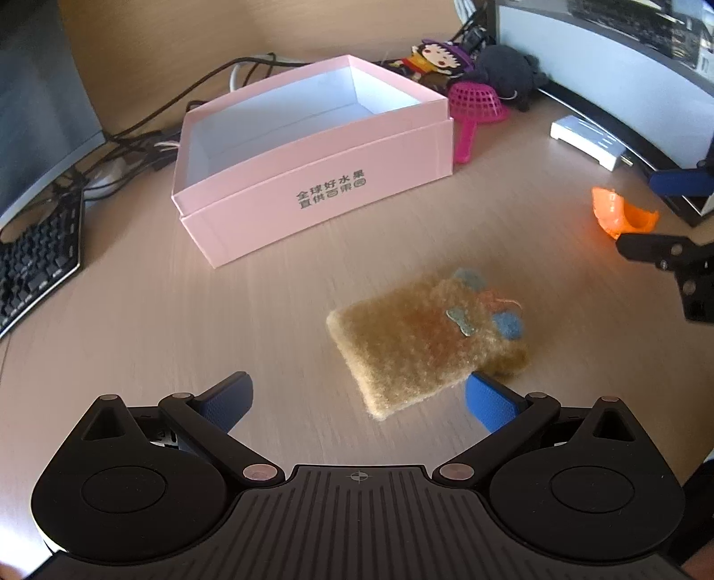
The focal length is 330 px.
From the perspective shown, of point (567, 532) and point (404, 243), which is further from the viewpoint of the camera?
point (404, 243)

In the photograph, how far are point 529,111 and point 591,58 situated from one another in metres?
0.10

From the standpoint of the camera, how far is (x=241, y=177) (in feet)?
0.60

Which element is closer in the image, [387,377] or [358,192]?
[387,377]

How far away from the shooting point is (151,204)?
0.31 m

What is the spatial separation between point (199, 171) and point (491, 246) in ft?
0.80

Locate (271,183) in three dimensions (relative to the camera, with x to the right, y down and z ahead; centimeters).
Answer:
(-5.2, -7.2, 19.4)

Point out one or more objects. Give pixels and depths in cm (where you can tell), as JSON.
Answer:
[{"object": "open pink box", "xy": [312, 188], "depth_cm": 20.7}, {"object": "black keyboard", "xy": [40, 258]}, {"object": "fuzzy tan pouch", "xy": [414, 343], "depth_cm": 14.6}]

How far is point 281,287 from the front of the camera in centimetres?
20.9

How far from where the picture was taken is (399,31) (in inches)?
14.13

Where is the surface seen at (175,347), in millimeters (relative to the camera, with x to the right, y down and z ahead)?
(-119, 30, 198)

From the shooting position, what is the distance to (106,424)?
0.08m

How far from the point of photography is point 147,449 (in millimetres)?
64

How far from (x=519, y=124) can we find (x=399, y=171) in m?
0.17

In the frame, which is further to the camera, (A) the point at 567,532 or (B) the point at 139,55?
(B) the point at 139,55

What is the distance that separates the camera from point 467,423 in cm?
14.3

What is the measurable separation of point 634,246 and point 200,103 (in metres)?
0.47

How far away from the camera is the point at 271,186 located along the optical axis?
19.5 centimetres
